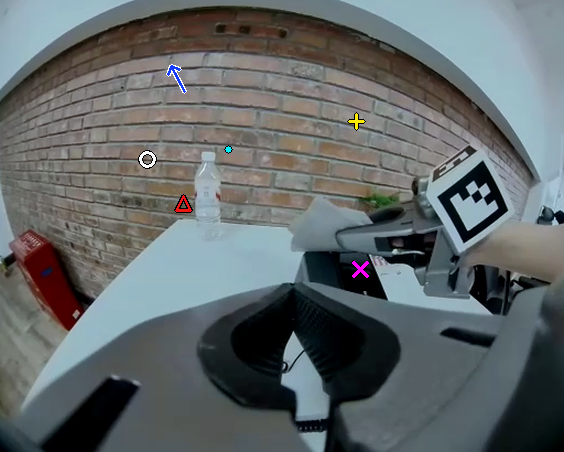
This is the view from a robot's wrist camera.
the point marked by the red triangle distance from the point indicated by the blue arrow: 447 mm
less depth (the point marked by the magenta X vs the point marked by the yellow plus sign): the point marked by the magenta X
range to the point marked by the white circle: 435 mm
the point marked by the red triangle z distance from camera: 507 mm
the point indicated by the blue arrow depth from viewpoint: 320 mm
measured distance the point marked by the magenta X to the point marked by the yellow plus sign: 460 mm
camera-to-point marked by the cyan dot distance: 451 mm
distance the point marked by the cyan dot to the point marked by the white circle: 285 mm
